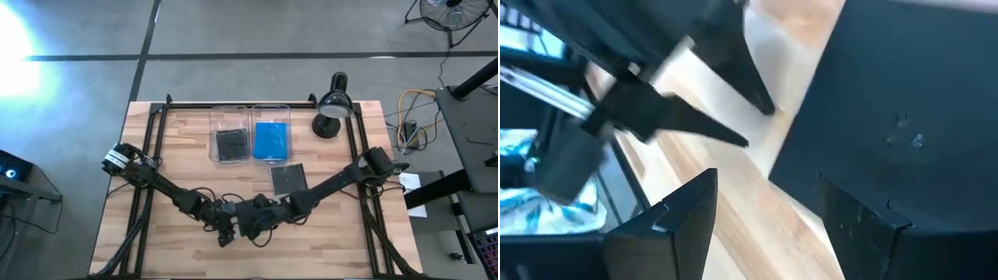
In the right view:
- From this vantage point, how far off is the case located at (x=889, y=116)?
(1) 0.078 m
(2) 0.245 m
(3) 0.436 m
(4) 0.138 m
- (4)
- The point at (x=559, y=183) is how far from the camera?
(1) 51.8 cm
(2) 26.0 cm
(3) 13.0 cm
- (3)
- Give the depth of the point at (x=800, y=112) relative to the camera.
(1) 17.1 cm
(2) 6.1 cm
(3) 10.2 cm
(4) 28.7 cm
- (1)
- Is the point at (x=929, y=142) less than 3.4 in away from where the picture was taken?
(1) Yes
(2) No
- (2)
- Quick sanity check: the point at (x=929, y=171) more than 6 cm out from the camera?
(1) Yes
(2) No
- (1)
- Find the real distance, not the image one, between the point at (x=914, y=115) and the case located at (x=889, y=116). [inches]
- 0.5 in
